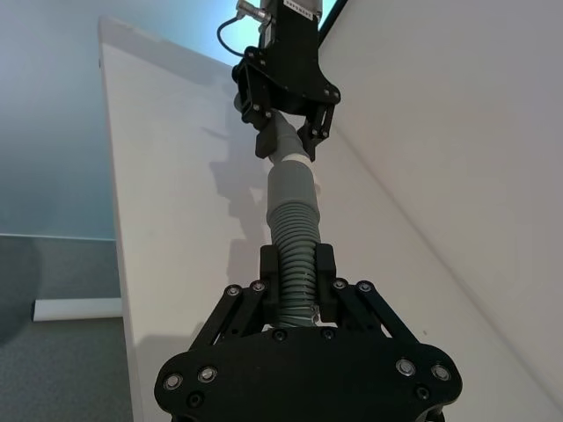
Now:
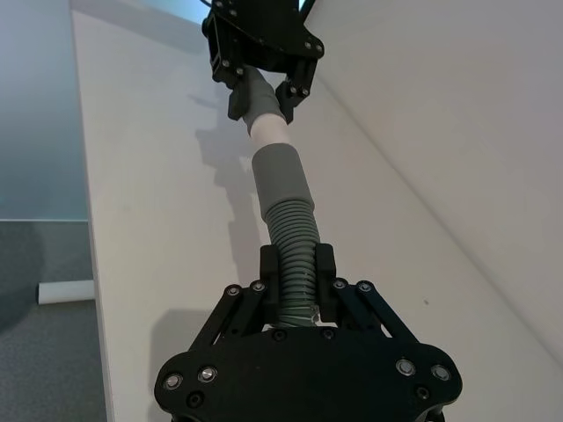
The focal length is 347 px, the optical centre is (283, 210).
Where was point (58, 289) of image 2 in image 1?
[55, 307]
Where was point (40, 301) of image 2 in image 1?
[35, 319]
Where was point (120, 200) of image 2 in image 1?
[143, 226]
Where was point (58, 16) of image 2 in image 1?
[82, 46]
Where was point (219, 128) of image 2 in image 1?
[231, 160]
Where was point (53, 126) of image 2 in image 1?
[64, 146]
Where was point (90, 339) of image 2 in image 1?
[82, 359]
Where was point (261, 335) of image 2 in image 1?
on the gripper
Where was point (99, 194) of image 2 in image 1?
[125, 220]
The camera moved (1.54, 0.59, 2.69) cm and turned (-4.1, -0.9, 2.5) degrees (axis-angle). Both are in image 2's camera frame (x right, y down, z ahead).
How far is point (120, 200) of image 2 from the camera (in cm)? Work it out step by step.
Same point in image 1: (143, 226)
Lens distortion: small
Corrected for the turn = (143, 226) rotated by (4.1, 0.9, -2.5) degrees = (150, 207)
Parallax in x = 150 - 120 = 30 px
Pixels from centre = 150 - 283 = -133 px
Depth = (focal length * move right - pixels from centre * move ahead) / parallax = (347 * 1.54 - (-133) * 2.69) / 30 = (534.38 - (-357.77)) / 30 = 892.15 / 30 = 29.7 cm
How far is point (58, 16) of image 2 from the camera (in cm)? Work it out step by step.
Same point in image 1: (82, 46)
Lens distortion: small
Corrected for the turn = (82, 46) rotated by (4.1, 0.9, -2.5) degrees = (74, 25)
Parallax in x = 74 - 58 = 16 px
Pixels from centre = 74 - 283 = -209 px
Depth = (focal length * move right - pixels from centre * move ahead) / parallax = (347 * 1.54 - (-209) * 2.69) / 16 = (534.38 - (-562.21)) / 16 = 1096.59 / 16 = 68.5 cm
